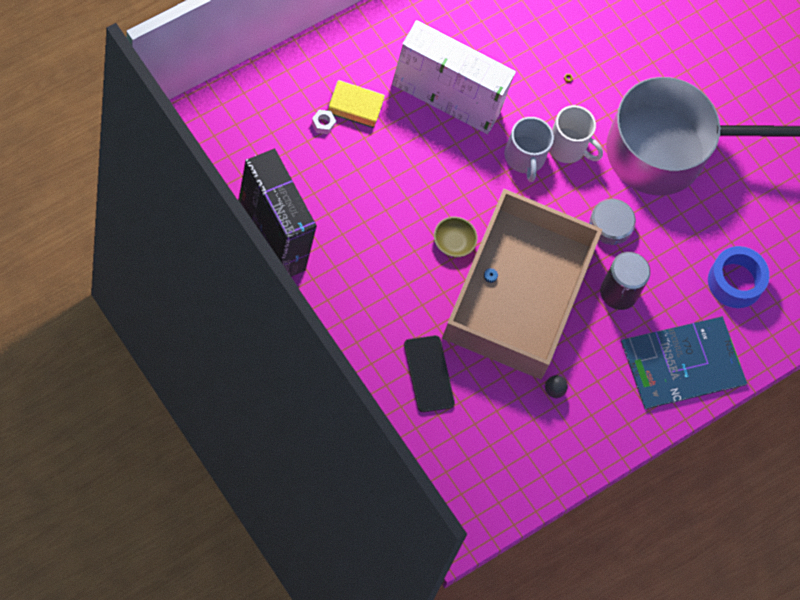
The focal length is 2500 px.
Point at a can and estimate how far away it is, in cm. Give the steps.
Location: (625, 280)
Endpoints: (607, 272), (642, 289)
Span in pixels = sqrt((642 - 607)^2 + (289 - 272)^2) = 39 px
Actual span ≈ 7.2 cm
Distance = focal length * actual span / span in pixels = 2500 * 7.2 / 39 = 461.5 cm
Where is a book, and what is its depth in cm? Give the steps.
Location: (683, 362)
Endpoints: (632, 374), (735, 350)
Span in pixels = sqrt((735 - 632)^2 + (374 - 350)^2) = 106 px
Actual span ≈ 20.7 cm
Distance = focal length * actual span / span in pixels = 2500 * 20.7 / 106 = 488.2 cm
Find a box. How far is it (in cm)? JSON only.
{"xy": [278, 210], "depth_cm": 445.8}
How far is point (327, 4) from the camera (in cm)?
480.4
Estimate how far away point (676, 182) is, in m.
4.75
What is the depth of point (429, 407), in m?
4.55
